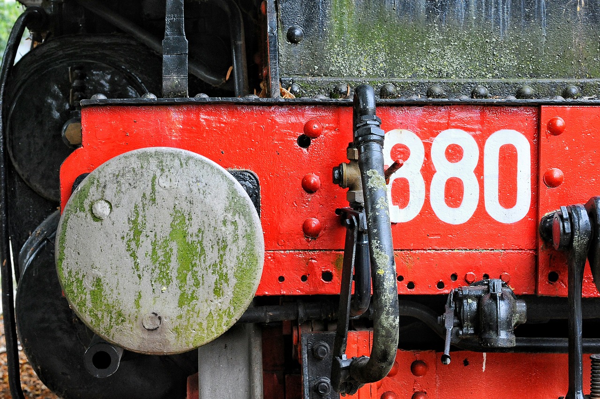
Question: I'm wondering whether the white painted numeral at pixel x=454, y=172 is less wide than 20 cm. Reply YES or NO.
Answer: YES.

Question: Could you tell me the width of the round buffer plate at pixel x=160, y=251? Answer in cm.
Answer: It's about 44.2 cm across.

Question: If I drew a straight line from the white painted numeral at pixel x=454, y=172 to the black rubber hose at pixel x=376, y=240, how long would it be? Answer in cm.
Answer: The distance is about 32.7 cm.

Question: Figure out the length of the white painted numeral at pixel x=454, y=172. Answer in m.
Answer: It comes to about 0.220 m.

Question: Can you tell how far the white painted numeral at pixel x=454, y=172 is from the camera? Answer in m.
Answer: 2.008 m, roughly.

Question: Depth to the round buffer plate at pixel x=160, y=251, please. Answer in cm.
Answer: 183.3 cm or so.

